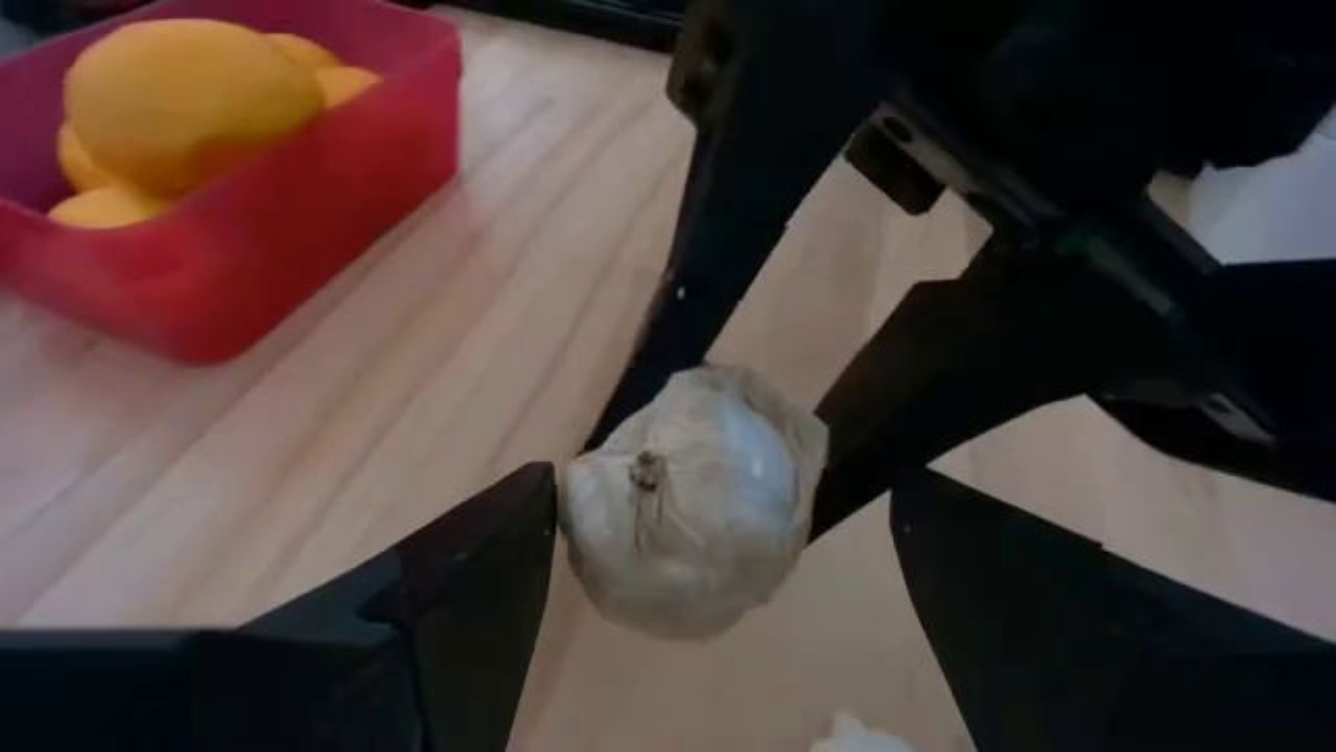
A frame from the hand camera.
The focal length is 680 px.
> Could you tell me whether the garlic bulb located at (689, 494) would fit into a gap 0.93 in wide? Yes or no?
No.
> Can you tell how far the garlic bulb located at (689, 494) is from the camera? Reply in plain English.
Close to 3.8 in.
